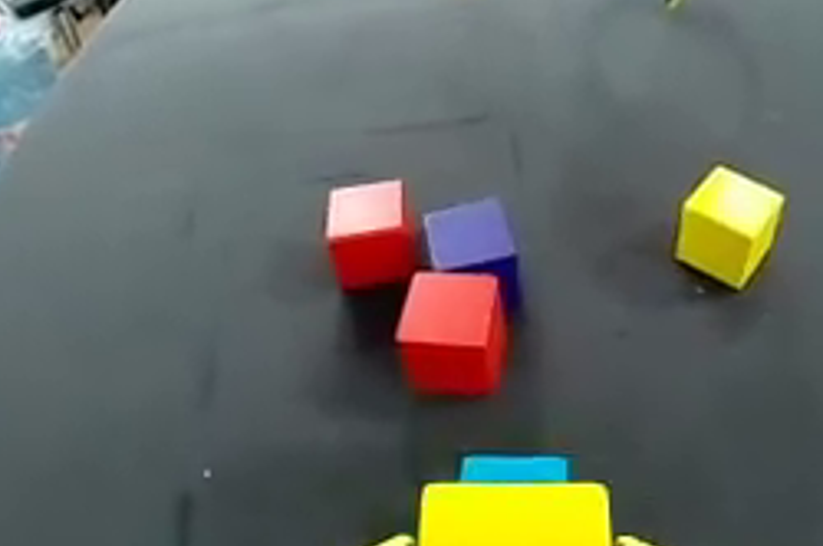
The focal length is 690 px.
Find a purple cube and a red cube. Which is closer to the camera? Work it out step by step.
Purple cube: at (469, 238), depth ≈ 25.0 cm
Red cube: at (455, 327), depth ≈ 22.5 cm
Depths: 22.5 < 25.0
Closer to the camera: red cube
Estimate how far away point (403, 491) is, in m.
0.219
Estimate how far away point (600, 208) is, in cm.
30.0
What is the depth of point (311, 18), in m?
0.445
